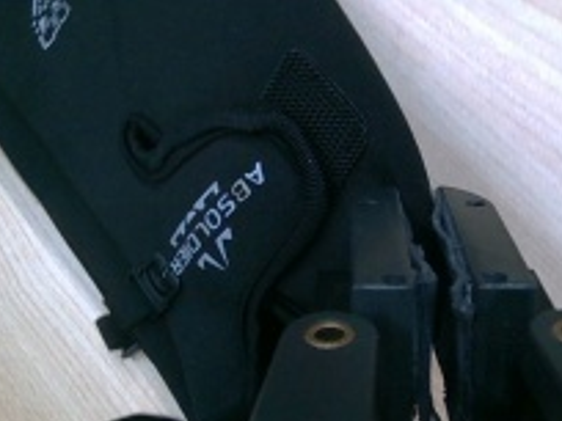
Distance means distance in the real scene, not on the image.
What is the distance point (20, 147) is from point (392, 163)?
0.119 meters

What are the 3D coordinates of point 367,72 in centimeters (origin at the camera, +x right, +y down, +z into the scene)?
(2.2, -3.4, 14.6)

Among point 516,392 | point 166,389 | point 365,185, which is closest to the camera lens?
point 516,392

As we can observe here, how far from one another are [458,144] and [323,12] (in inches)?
2.24

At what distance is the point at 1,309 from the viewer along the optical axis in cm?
20.1

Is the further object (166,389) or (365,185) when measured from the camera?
(166,389)

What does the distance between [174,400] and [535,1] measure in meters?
0.166

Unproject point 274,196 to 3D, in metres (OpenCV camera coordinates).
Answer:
(-0.001, -0.003, 0.141)

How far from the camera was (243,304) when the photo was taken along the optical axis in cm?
14.3

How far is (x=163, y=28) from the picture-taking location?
0.173 metres

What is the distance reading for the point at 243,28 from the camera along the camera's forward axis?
0.543 ft

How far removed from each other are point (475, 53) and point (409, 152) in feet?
0.234

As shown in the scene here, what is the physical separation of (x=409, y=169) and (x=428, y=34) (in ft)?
0.260

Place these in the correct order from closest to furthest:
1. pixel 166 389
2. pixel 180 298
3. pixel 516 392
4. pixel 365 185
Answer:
pixel 516 392, pixel 365 185, pixel 180 298, pixel 166 389

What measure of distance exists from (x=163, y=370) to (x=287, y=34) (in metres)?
0.097

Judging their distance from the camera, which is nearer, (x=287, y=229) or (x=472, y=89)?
(x=287, y=229)

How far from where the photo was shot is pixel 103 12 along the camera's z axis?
18.1 cm

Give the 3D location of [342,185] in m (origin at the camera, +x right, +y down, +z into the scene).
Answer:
(0.015, -0.006, 0.137)

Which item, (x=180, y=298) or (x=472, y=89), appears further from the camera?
(x=472, y=89)

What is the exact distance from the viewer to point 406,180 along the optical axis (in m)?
0.130

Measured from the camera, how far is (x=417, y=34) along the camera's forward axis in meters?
0.191

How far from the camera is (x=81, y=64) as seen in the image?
7.19 inches

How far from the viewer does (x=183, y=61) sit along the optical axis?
0.170 metres
